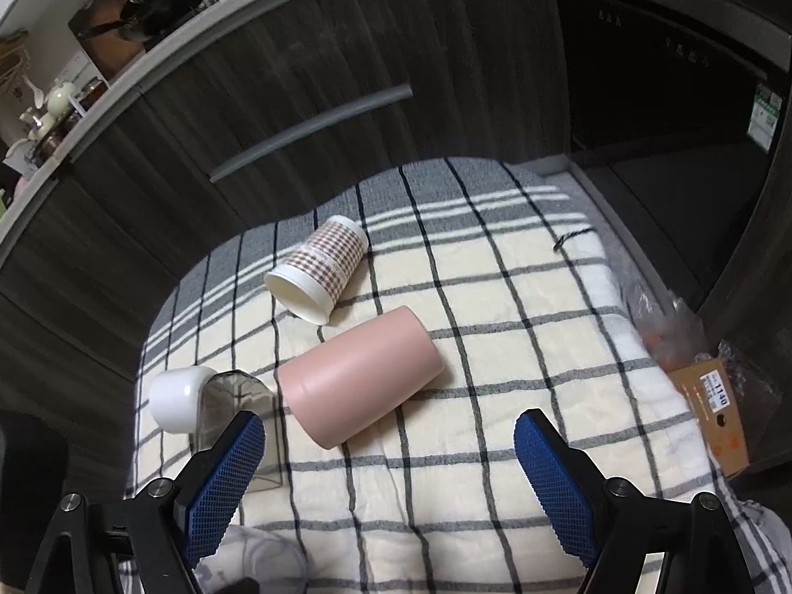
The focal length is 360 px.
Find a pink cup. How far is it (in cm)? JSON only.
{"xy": [353, 378], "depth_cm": 23.3}
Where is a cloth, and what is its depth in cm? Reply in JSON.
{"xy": [420, 526], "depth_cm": 22.2}
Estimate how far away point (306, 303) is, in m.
0.318
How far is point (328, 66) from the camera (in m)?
0.650
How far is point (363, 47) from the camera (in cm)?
62.0
